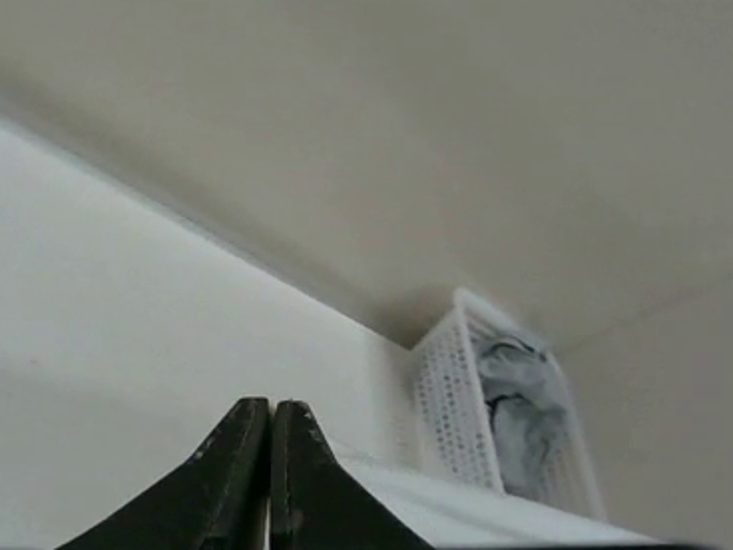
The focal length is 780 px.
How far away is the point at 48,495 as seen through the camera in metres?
0.486

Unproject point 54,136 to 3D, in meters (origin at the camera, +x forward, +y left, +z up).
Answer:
(0.652, 0.267, 0.119)

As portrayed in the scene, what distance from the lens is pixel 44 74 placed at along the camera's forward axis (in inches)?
24.21

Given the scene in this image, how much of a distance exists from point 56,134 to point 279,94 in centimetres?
19.4

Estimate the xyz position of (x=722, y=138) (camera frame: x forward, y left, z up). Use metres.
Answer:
(0.760, -0.328, 0.125)

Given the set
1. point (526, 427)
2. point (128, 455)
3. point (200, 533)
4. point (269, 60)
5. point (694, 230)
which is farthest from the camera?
point (526, 427)

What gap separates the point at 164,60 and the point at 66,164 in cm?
12.6

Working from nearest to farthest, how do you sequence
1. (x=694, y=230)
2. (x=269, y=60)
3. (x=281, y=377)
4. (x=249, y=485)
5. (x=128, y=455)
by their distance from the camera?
(x=249, y=485), (x=128, y=455), (x=269, y=60), (x=281, y=377), (x=694, y=230)

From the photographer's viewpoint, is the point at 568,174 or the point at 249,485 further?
the point at 568,174

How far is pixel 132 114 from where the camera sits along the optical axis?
65.7 cm

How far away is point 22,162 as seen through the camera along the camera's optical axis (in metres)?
0.613

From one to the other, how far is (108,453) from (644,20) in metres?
0.527

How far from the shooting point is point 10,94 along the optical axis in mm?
623

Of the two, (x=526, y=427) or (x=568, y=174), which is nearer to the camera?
(x=568, y=174)

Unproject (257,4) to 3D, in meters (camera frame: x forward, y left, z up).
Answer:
(0.589, 0.082, 0.201)

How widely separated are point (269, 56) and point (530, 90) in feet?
0.738

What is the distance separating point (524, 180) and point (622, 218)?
0.440ft

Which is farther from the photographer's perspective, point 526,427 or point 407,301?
point 526,427

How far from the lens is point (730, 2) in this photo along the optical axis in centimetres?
63.6

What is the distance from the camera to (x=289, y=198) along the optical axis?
2.508 ft

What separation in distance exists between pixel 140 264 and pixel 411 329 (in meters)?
0.389

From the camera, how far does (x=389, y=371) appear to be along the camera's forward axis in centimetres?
90.5

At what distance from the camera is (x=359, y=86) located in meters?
0.662
